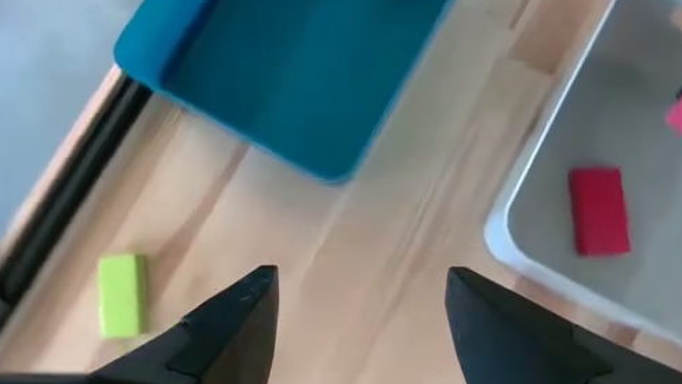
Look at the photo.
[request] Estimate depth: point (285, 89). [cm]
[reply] 35.7 cm
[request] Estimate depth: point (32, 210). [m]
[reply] 0.336 m
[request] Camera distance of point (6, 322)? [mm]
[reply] 331 mm
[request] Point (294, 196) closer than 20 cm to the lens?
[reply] no
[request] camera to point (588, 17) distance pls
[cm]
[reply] 35.6 cm
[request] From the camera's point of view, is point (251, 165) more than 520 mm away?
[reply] no
